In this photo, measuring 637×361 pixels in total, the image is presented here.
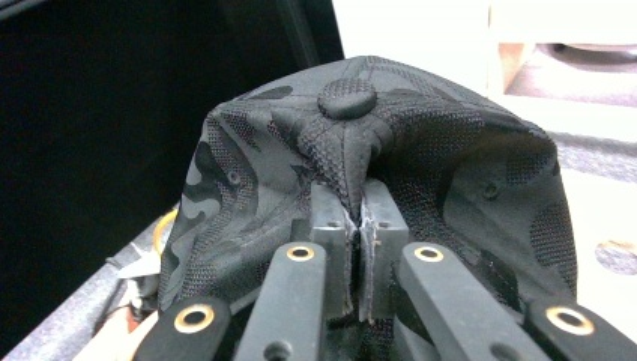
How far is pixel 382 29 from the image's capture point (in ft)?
4.745

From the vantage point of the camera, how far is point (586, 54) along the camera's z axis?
157.0cm

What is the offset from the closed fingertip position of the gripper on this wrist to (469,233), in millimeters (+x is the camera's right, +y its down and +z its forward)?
(50, 12, 13)

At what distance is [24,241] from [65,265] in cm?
18.3

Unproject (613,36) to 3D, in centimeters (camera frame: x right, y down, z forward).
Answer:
(108.4, -52.8, 118.8)

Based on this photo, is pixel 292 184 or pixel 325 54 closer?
pixel 292 184

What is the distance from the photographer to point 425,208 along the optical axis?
0.395 ft

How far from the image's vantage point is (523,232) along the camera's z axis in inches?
5.34

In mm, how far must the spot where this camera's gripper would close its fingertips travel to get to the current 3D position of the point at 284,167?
27

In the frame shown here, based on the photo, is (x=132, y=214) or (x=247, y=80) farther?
(x=247, y=80)

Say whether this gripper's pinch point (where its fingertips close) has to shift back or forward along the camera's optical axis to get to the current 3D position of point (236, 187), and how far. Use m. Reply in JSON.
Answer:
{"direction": "forward", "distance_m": 0.032}

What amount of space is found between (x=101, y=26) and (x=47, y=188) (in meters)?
0.628

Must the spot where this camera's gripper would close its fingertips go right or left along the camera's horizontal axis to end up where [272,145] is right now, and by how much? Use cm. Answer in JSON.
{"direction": "left", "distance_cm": 2.6}

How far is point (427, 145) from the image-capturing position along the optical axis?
108 mm

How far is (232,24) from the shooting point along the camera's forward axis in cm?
157.5

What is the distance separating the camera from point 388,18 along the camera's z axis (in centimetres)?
140.5

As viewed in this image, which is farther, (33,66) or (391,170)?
(33,66)

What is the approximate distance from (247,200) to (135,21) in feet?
4.775

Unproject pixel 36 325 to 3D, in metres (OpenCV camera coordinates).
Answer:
(-1.126, 0.579, 1.302)

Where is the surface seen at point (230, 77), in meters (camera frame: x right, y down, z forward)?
(-0.438, -0.526, 1.646)

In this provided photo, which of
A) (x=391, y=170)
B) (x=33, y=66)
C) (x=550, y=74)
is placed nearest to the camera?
(x=391, y=170)

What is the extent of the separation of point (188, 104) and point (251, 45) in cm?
43.6

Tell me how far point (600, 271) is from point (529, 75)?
5.097 feet

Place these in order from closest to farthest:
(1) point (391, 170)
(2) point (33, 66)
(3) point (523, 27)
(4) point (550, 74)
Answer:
(1) point (391, 170)
(2) point (33, 66)
(3) point (523, 27)
(4) point (550, 74)

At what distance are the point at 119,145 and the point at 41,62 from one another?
1.218 feet

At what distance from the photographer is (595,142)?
121.1cm

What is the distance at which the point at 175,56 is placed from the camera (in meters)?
1.408
